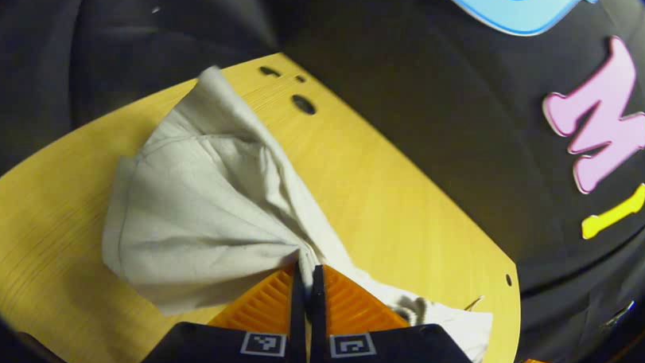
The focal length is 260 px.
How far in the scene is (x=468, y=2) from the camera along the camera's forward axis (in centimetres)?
24.3

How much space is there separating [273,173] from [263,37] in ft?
1.57

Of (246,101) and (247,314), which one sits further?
(246,101)

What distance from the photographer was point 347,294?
0.10 metres

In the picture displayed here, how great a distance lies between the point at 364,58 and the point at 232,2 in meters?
0.30

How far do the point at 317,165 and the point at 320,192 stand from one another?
0.05 m

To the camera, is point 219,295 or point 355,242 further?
point 355,242

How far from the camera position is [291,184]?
0.498ft

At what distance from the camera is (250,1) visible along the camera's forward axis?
368mm

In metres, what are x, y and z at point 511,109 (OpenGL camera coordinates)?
(0.352, 0.135, -0.355)

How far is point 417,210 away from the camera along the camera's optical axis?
473 mm

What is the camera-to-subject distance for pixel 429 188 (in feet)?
1.89

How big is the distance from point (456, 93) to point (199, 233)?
1.518 feet

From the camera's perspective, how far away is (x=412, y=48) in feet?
1.20

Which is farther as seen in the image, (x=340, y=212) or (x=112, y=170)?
(x=340, y=212)

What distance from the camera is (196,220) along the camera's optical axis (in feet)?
0.41

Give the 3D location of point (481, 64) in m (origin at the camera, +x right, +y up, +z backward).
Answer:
(0.272, 0.209, -0.322)

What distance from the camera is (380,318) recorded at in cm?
8.4

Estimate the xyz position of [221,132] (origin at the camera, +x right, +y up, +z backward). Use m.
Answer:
(-0.064, 0.034, -0.150)

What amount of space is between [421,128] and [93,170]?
54.8 cm

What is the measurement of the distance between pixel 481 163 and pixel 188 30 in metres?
0.71

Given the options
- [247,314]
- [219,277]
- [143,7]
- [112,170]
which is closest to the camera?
[247,314]

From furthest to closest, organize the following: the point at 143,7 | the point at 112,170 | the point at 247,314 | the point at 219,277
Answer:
1. the point at 143,7
2. the point at 112,170
3. the point at 219,277
4. the point at 247,314
